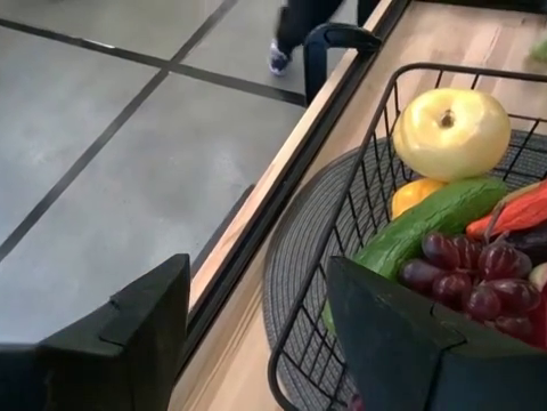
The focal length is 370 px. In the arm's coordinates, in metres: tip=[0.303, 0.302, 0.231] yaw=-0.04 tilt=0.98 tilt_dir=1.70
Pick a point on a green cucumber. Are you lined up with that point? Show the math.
Green cucumber: at (460, 203)
Spot straight below the gripper: (315, 391)
Gap right in the image ~ 0.116 m
Gap up in the image ~ 0.098 m
Image right, in the arm's axes = (cos(yaw), sin(yaw)) = (cos(-0.04), sin(-0.04)) = (0.999, -0.040)
Image up, in the arm's axes = (-sin(yaw), cos(yaw)) = (0.040, 0.999)
Move = gap right * image right + gap up * image up = 0.116 * (0.999, -0.040) + 0.098 * (0.040, 0.999) = (0.120, 0.093) m
Goal = tip + move = (0.303, 0.302) + (0.120, 0.093) = (0.423, 0.395) m
Length of the move = sqrt(0.120**2 + 0.093**2) = 0.152 m
Lined up (within 0.02 m)? 0.152 >= 0.02, so no
